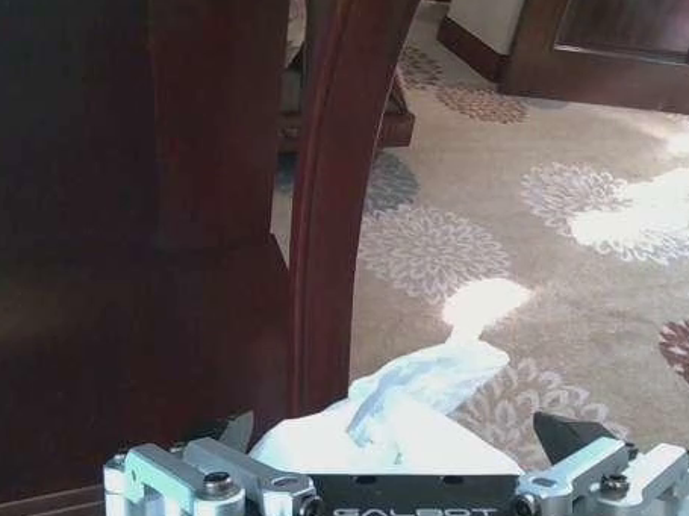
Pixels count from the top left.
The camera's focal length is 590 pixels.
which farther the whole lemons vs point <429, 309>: Not visible
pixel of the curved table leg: <342, 177>
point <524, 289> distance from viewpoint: 45 in
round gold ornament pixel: Not in this picture
